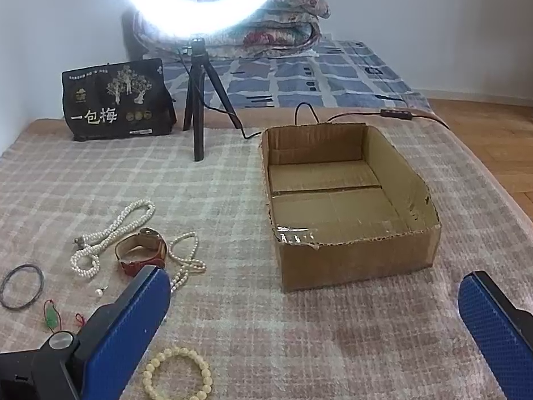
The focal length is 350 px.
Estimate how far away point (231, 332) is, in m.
0.28
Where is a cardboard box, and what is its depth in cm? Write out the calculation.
Pixel: (351, 211)
Edge pixels: (269, 211), (426, 186)
Span in pixels = sqrt((426 - 269)^2 + (211 - 186)^2) = 159 px
True span: about 19.3 cm
Distance from the camera = focal length * true span / span in pixels = 350 * 19.3 / 159 = 42.5 cm
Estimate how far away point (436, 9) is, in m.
1.66
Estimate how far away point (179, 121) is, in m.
0.69
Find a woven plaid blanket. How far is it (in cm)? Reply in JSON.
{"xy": [354, 395], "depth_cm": 23.1}
